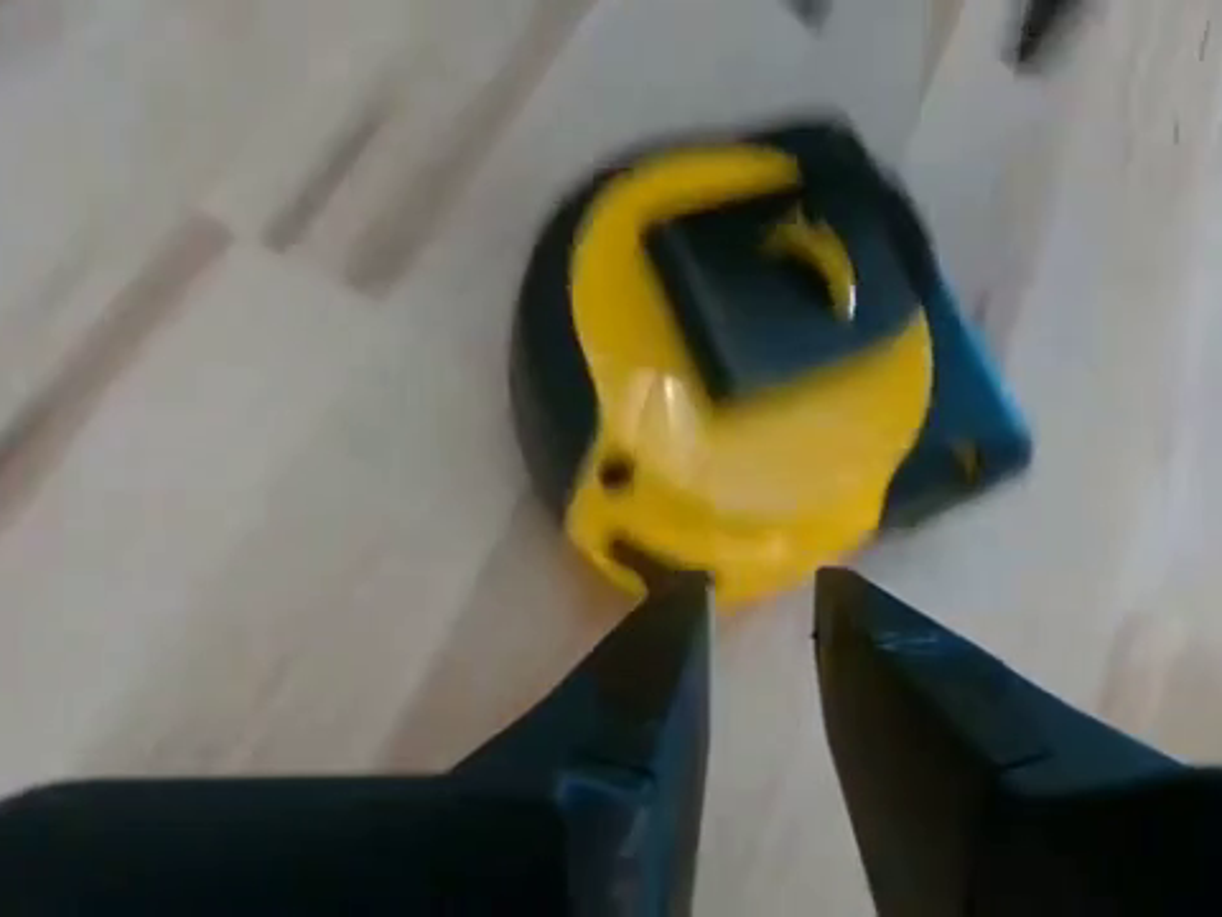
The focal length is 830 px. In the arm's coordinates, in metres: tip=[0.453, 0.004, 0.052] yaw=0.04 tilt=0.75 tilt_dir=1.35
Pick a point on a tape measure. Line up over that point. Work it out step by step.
Tape measure: at (737, 357)
Spot straight below the gripper: (675, 658)
Gap right in the image ~ -0.004 m
Gap up in the image ~ 0.035 m
Image right, in the arm's axes = (cos(yaw), sin(yaw)) = (cos(0.04), sin(0.04)) = (0.999, 0.040)
Image up, in the arm's axes = (-sin(yaw), cos(yaw)) = (-0.040, 0.999)
Move = gap right * image right + gap up * image up = -0.004 * (0.999, 0.040) + 0.035 * (-0.040, 0.999) = (-0.005, 0.035) m
Goal = tip + move = (0.453, 0.004) + (-0.005, 0.035) = (0.448, 0.039) m
Distance to move = sqrt((-0.005)**2 + 0.035**2) = 0.035 m
Lined up before the move (within 0.02 m)? 0.035 >= 0.02, so no
